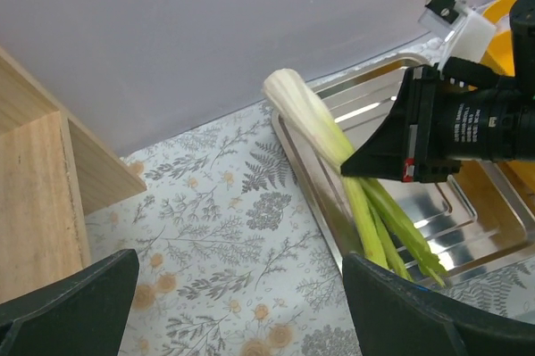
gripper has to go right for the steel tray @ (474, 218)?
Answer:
Yes
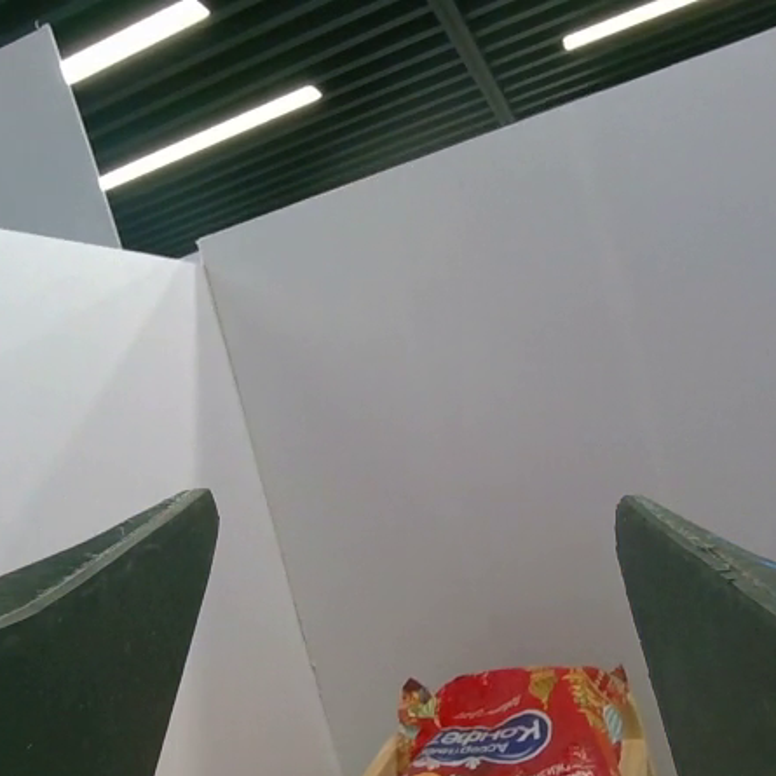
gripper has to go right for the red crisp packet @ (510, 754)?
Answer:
Yes
